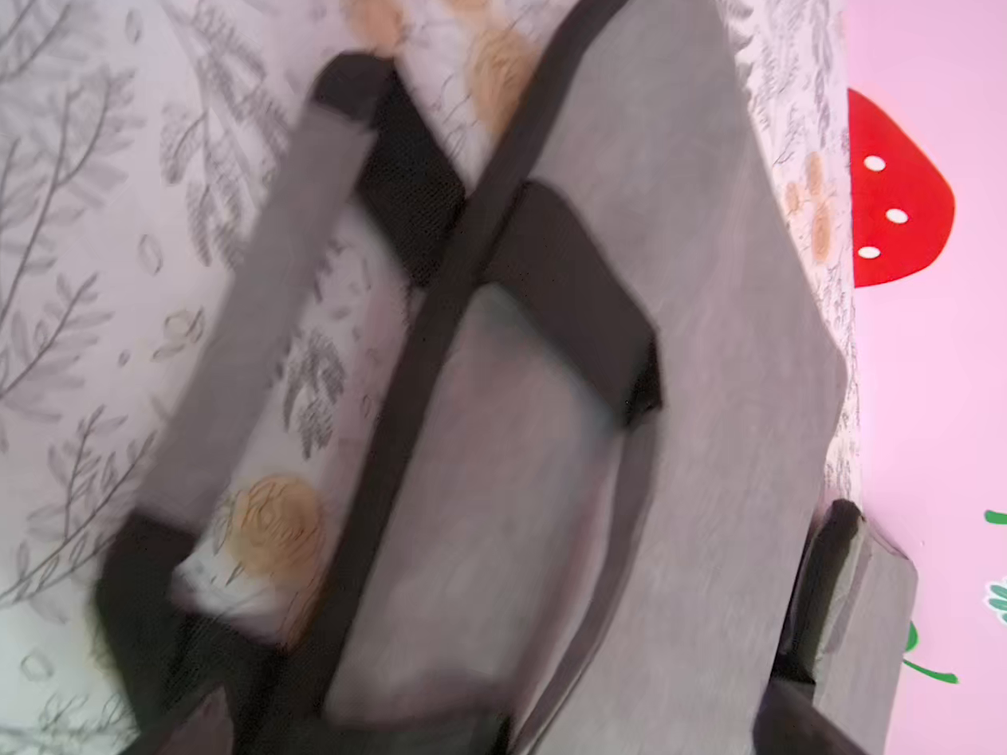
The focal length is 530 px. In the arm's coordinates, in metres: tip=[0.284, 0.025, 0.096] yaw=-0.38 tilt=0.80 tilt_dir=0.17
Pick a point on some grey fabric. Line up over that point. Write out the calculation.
Grey fabric: at (206, 432)
Spot straight below the gripper: (366, 602)
Gap right in the image ≈ -0.026 m
Gap up in the image ≈ 0.038 m
Image right, in the arm's axes = (cos(yaw), sin(yaw)) = (cos(-0.38), sin(-0.38)) = (0.929, -0.371)
Image up, in the arm's axes = (-sin(yaw), cos(yaw)) = (0.371, 0.929)
Move = gap right · image right + gap up · image up = -0.026 · (0.929, -0.371) + 0.038 · (0.371, 0.929) = (-0.010, 0.045) m
Target = tip + move = (0.284, 0.025) + (-0.010, 0.045) = (0.274, 0.070) m
Length of the move = √((-0.010)² + 0.045²) = 0.046 m
Lined up before the move (within 0.02 m)? 0.046 ≥ 0.02, so no
